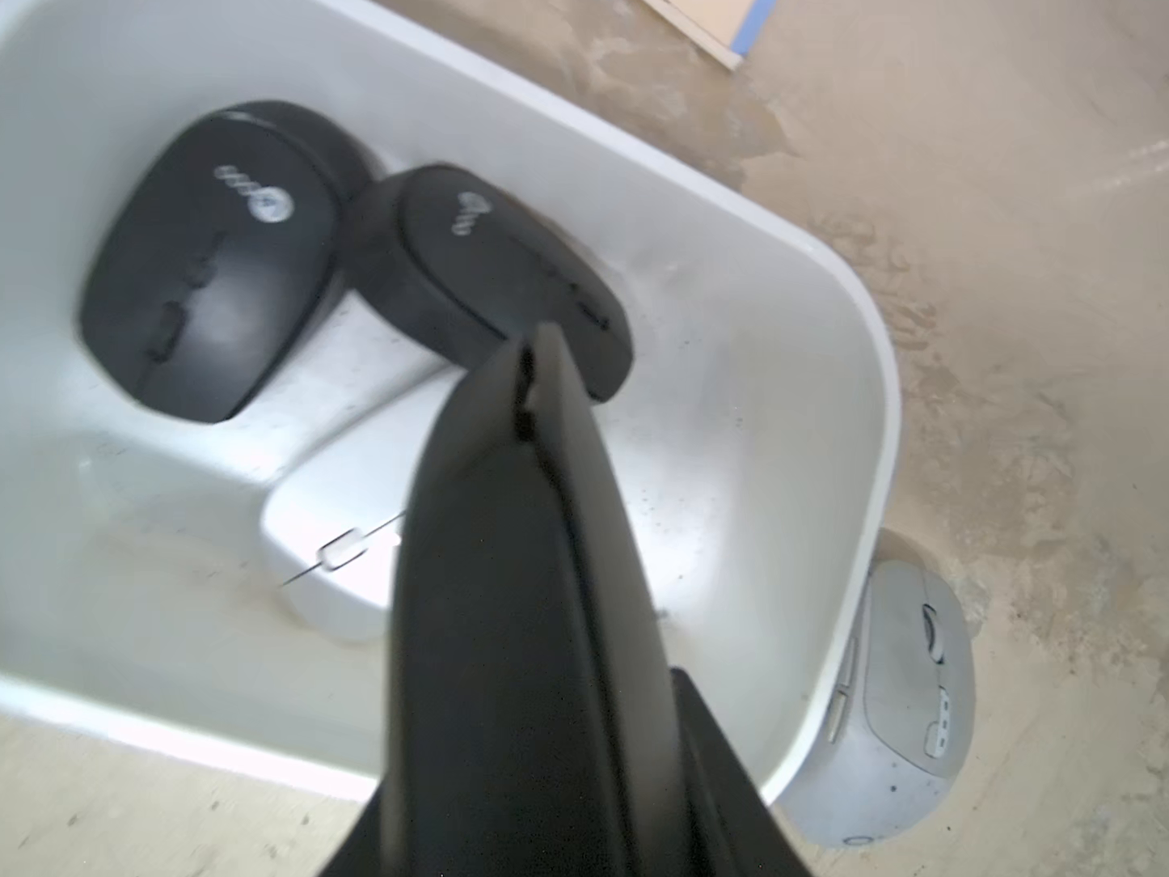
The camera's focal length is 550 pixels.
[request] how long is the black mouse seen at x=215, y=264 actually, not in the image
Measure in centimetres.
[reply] ~10 cm
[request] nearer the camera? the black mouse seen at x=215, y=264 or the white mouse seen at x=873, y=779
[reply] the black mouse
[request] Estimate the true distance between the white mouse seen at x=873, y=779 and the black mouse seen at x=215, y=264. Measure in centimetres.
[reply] ~27 cm
